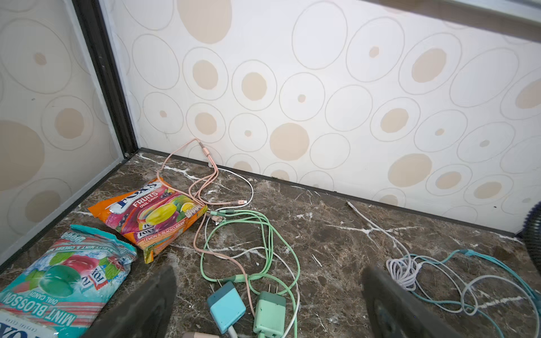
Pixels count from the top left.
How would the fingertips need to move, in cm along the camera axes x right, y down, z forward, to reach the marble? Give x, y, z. (15.0, 10.2, 31.5)
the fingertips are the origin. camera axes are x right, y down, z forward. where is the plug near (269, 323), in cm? (0.3, 14.7, 16.6)
